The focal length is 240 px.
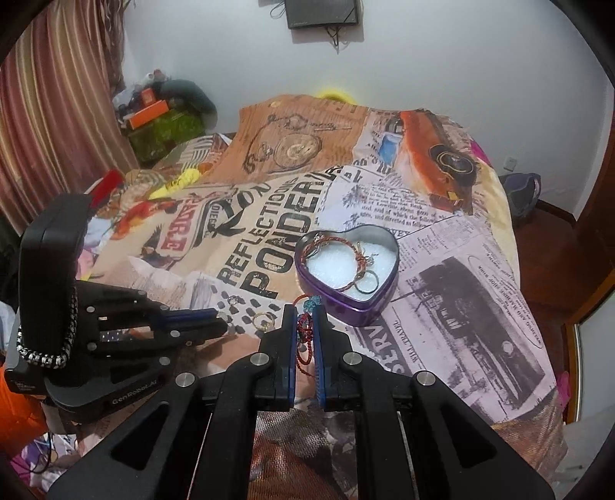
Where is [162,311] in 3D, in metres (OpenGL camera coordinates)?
(-0.103, -0.043, -0.153)

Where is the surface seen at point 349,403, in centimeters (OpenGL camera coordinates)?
(1.5, -4.5, -6.0)

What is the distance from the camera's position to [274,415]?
132 millimetres

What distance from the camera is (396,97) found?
1.06 m

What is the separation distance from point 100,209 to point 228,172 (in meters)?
0.70

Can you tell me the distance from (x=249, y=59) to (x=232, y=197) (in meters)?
1.36

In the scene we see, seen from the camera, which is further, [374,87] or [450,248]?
[374,87]

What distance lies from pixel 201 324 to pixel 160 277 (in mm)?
154

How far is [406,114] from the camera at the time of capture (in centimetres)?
62.3

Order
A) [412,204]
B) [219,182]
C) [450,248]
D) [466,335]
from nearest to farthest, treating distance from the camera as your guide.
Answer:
1. [466,335]
2. [450,248]
3. [412,204]
4. [219,182]

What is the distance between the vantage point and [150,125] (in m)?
1.14

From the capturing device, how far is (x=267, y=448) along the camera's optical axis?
0.347 ft

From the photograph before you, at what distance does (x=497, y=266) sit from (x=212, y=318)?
0.955ft

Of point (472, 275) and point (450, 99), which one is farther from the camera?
point (450, 99)

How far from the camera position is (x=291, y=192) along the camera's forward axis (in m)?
0.32

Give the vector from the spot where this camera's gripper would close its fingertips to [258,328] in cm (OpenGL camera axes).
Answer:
(-3.7, -2.8, -6.9)

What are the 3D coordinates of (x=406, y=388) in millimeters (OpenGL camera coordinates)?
(34, -43, -62)

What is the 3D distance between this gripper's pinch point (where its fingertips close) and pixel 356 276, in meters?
0.09

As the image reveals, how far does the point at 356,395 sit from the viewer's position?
61 millimetres

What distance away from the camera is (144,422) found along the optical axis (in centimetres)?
4.1

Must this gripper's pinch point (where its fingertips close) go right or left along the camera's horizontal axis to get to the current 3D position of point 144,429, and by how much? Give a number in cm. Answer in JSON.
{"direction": "left", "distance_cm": 4.3}

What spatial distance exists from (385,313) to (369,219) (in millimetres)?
125

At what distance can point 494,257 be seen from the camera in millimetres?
208

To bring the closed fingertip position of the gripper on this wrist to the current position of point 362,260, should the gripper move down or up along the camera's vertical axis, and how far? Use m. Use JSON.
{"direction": "up", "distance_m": 0.031}

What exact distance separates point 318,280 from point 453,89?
141.8cm

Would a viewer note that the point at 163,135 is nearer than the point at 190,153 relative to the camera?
No

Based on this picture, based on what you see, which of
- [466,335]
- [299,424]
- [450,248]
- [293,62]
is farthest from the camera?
[293,62]
